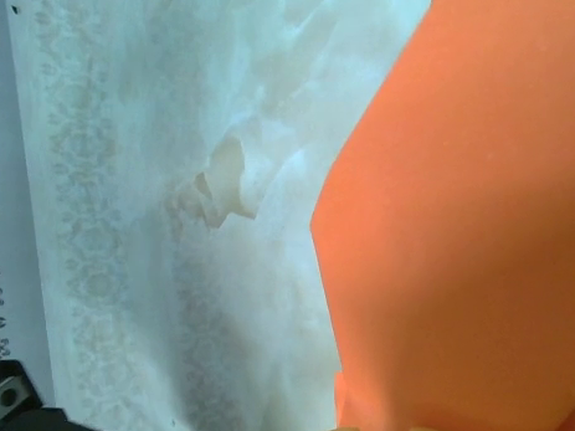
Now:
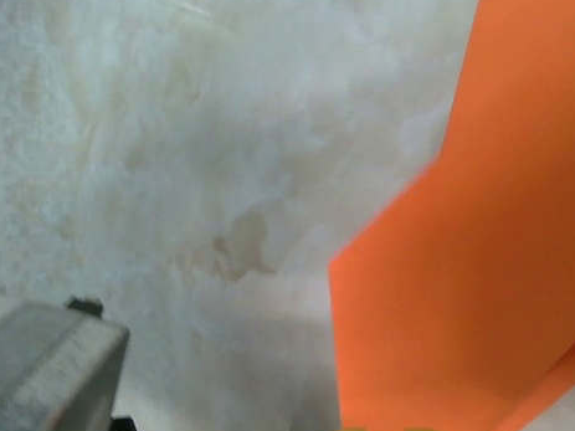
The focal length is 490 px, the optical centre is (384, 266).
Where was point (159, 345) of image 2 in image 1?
[156, 296]
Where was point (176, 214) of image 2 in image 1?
[162, 146]
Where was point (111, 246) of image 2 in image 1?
[111, 187]
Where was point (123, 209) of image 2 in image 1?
[118, 144]
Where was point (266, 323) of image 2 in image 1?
[248, 275]
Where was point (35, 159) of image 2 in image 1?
[50, 96]
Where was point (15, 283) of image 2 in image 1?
[48, 228]
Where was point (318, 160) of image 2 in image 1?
[294, 63]
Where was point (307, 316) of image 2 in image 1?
[288, 268]
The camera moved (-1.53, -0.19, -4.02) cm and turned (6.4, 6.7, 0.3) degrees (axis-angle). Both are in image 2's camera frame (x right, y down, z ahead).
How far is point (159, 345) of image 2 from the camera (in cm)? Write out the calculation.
Match in image 1: (156, 296)
Lens distortion: small
Without the rotation = (156, 296) rotated by (-6.4, -6.7, -0.3) degrees = (78, 357)
Shift in x = 78 - 159 = -81 px
Pixels from centre = 78 - 384 = -306 px
Depth = (focal length * move right - pixels from centre * move ahead) / shift = (490 * (-1.53) - (-306) * (-4.02)) / (-81) = (-749.7 - 1230.12) / (-81) = -1979.82 / (-81) = 24.4 cm
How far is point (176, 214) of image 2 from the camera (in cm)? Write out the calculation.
Match in image 1: (162, 146)
Lens distortion: small
Without the rotation = (162, 146) rotated by (-6.4, -6.7, -0.3) degrees = (94, 198)
Shift in x = 94 - 176 = -82 px
Pixels from centre = 94 - 384 = -290 px
Depth = (focal length * move right - pixels from centre * move ahead) / shift = (490 * (-1.53) - (-290) * (-4.02)) / (-82) = (-749.7 - 1165.8) / (-82) = -1915.5 / (-82) = 23.4 cm
